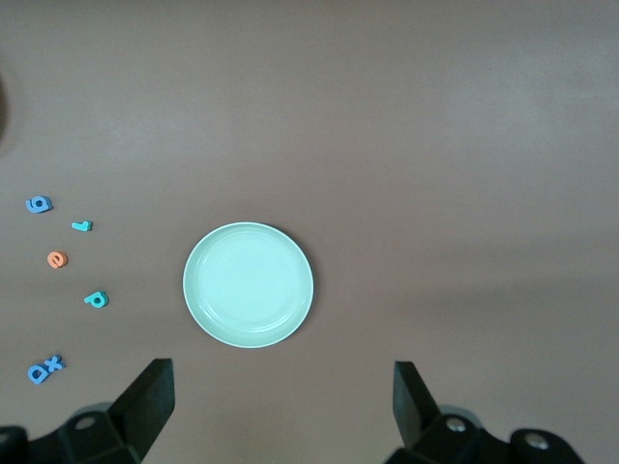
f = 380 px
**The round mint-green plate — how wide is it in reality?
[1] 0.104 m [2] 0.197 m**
[2] 0.197 m

